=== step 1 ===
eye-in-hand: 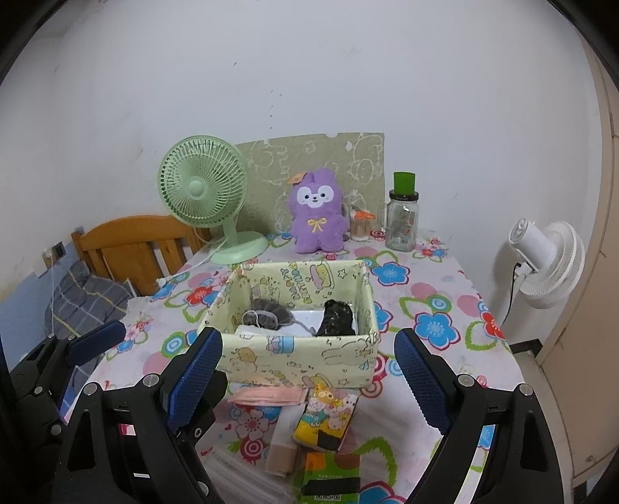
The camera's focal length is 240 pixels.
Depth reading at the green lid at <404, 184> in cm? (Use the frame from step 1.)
47.8

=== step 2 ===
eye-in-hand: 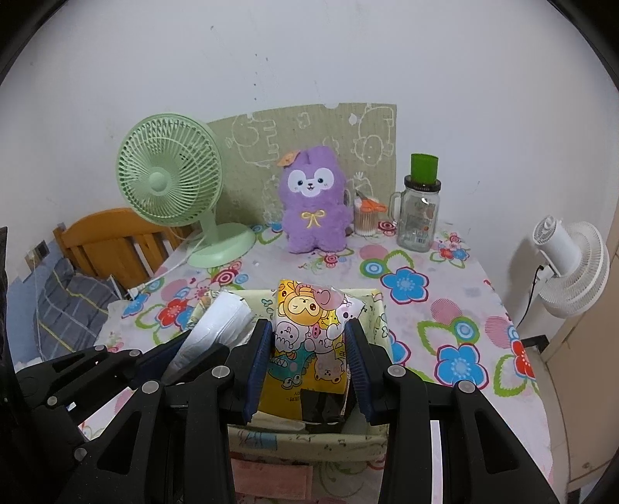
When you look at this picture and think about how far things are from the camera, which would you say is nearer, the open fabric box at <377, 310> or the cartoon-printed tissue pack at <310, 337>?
cartoon-printed tissue pack

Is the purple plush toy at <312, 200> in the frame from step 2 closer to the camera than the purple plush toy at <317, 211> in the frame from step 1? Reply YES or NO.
YES

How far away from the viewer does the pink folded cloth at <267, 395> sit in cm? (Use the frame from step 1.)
24.2

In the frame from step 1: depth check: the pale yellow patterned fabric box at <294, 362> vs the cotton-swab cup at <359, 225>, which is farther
cotton-swab cup

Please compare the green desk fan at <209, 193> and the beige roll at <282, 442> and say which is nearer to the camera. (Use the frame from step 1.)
beige roll

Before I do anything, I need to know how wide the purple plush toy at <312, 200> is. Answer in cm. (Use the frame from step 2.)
12.2

